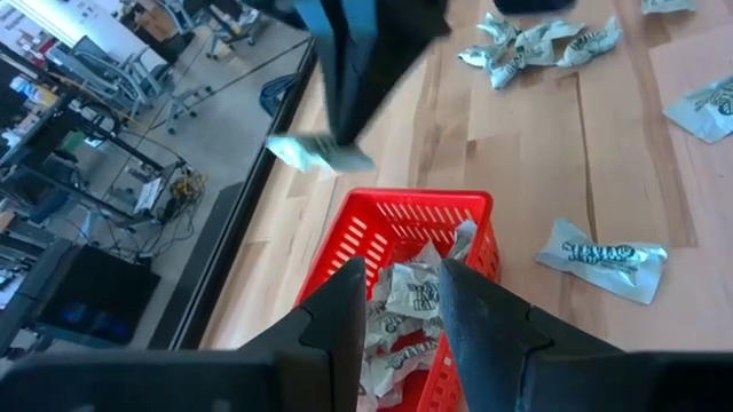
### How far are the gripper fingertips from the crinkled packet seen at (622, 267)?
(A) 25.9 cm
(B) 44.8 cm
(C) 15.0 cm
C

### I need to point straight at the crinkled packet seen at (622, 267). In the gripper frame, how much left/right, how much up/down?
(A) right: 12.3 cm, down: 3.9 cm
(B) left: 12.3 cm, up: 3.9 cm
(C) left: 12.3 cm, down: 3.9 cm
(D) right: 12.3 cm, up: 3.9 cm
A

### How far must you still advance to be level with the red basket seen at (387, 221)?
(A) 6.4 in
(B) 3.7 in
A

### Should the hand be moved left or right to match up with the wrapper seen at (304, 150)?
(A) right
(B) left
B

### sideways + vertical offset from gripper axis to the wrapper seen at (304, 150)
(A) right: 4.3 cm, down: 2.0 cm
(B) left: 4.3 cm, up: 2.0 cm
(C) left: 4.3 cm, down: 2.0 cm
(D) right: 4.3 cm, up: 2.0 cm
B

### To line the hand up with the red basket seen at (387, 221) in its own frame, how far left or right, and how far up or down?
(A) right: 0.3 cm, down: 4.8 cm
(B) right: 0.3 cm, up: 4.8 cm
A

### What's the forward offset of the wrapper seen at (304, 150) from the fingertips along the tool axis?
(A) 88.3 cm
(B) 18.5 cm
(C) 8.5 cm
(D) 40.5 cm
C

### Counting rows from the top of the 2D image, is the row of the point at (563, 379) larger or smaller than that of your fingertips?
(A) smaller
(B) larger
B

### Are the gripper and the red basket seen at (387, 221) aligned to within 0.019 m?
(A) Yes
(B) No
B

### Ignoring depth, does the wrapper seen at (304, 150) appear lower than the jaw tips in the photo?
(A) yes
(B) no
B

